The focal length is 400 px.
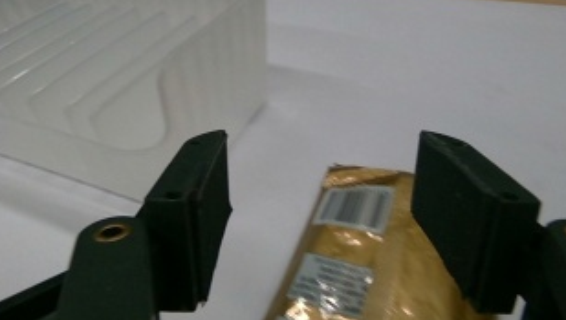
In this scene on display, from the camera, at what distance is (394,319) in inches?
6.09

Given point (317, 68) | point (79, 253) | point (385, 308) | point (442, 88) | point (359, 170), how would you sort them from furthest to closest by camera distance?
point (317, 68), point (442, 88), point (359, 170), point (385, 308), point (79, 253)

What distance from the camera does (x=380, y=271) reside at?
0.166 metres

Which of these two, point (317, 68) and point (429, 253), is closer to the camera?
point (429, 253)

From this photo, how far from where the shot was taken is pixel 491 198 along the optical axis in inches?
2.78

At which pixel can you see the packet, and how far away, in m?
(361, 293), 0.162 m

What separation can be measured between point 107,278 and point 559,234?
0.071 m

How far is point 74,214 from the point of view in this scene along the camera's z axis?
23.5 cm

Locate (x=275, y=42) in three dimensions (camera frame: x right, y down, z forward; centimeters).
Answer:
(-0.7, -11.1, 37.2)

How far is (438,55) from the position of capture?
335 mm

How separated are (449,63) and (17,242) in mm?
329

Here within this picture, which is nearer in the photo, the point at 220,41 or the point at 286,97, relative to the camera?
the point at 220,41

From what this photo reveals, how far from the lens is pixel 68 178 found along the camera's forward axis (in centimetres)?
25.6

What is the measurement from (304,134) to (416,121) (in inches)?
3.06

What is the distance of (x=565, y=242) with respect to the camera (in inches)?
2.50

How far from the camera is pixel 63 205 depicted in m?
0.241

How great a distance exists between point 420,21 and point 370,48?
3.05 inches

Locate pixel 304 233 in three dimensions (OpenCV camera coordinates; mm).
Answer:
(11, 35, 194)
